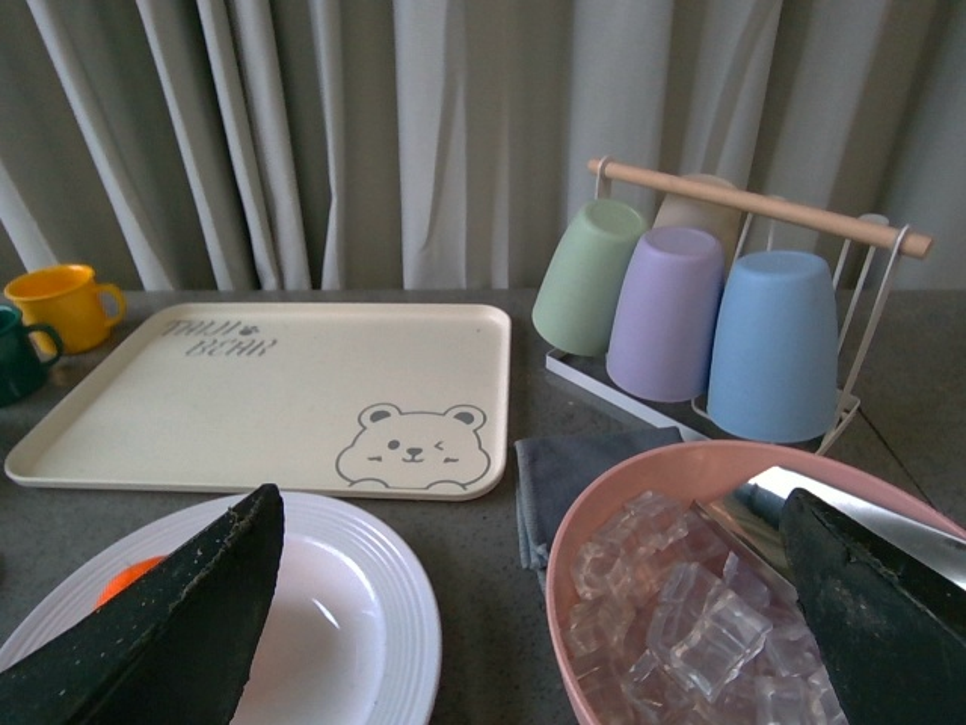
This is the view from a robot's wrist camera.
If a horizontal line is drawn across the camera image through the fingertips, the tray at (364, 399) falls above it.
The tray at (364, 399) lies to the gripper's left.
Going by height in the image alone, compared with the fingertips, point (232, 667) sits lower.
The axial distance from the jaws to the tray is 0.359 meters.
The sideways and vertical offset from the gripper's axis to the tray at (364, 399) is 0.111 meters to the left and 0.212 meters down.
